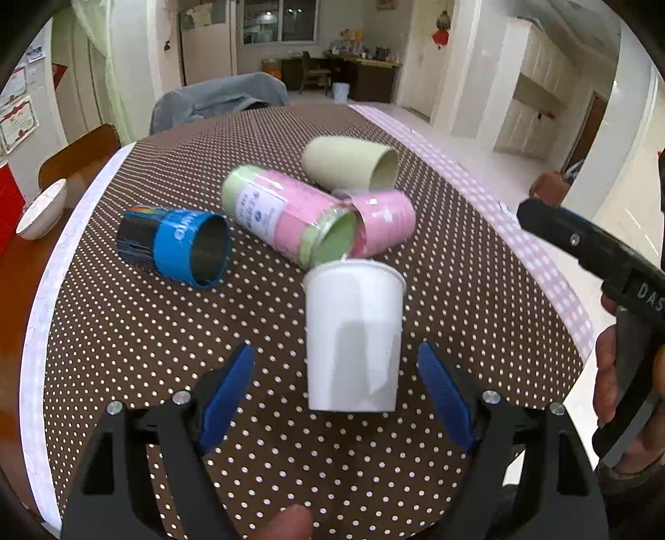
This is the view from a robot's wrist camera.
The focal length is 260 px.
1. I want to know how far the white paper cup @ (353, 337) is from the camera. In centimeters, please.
Roughly 13.8 centimeters.
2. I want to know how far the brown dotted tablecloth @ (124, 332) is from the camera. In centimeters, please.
Roughly 17.5 centimeters.
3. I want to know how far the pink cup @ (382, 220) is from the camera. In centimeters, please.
Roughly 21.1 centimeters.
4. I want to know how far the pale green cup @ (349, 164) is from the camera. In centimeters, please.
Roughly 25.7 centimeters.
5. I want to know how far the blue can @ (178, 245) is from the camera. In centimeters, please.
Roughly 16.9 centimeters.
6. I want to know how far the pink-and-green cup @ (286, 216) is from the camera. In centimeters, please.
Roughly 19.4 centimeters.
